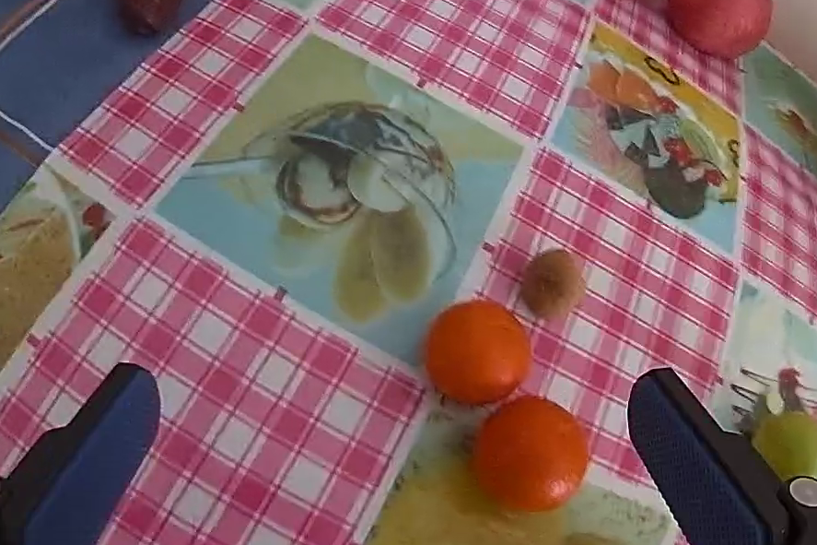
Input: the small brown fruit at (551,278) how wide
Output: 26 mm
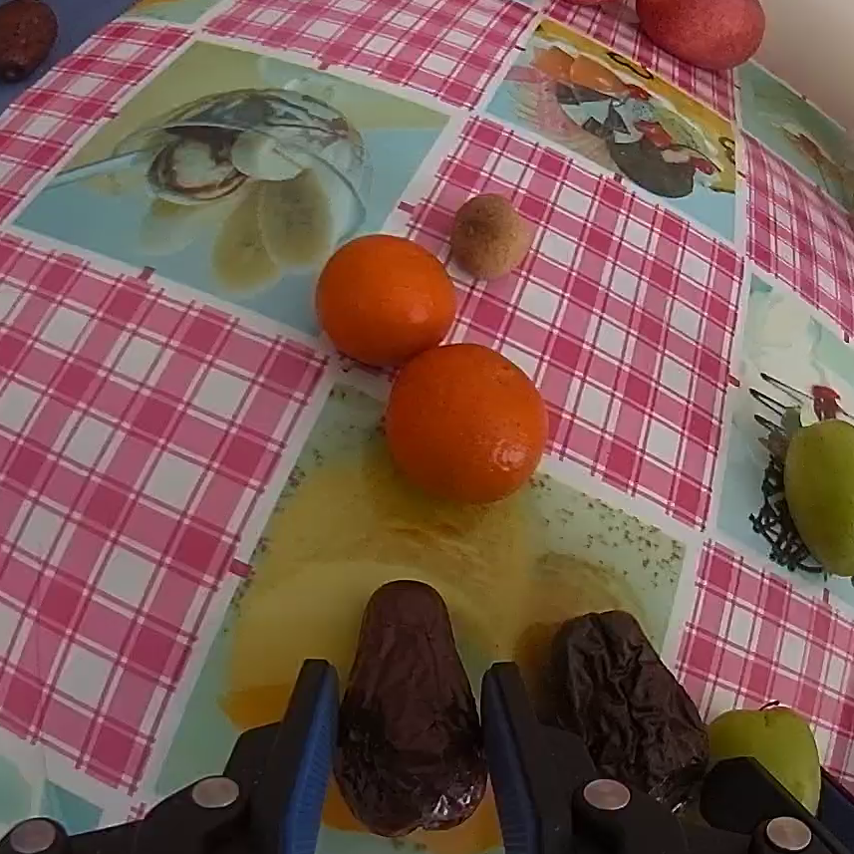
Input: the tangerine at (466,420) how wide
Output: 38 mm
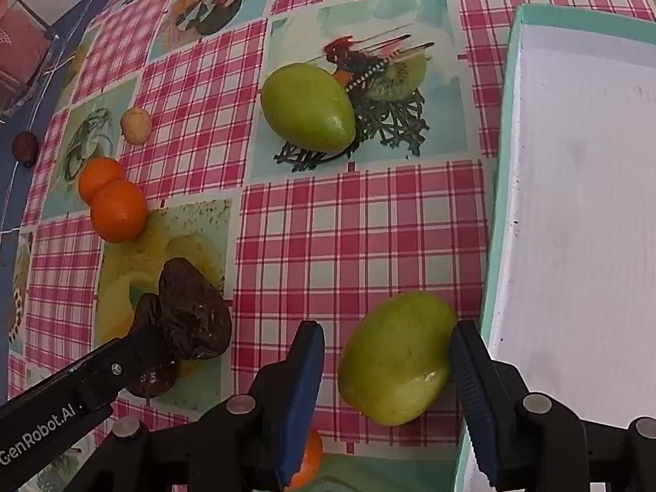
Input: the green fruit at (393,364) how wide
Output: 34 mm
